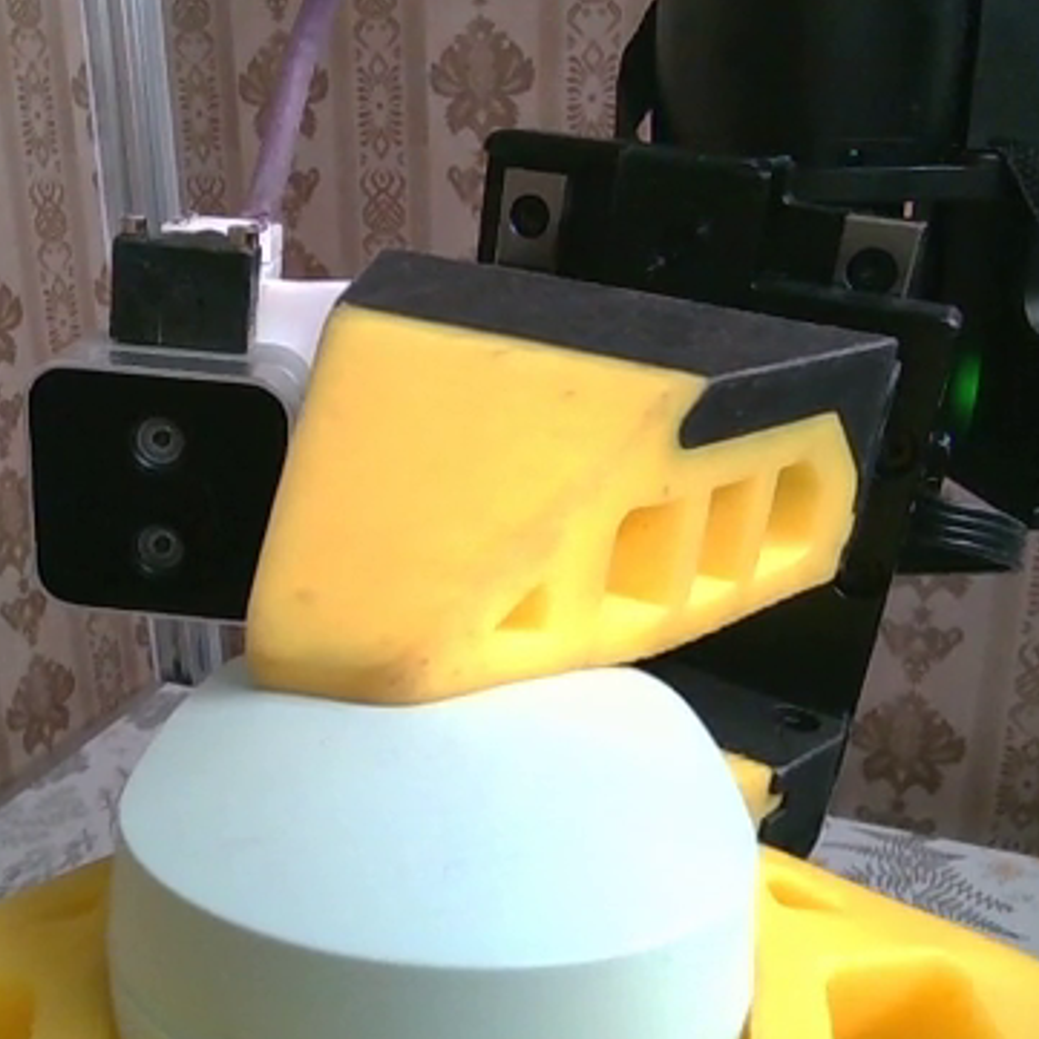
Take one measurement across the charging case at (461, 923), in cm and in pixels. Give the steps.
True size: about 3.8 cm
Edges: (110, 923), (752, 923)
Apparent size = 752 - 110 = 642 px
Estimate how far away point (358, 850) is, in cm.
6.3
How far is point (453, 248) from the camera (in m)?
0.736
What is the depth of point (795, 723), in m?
0.145
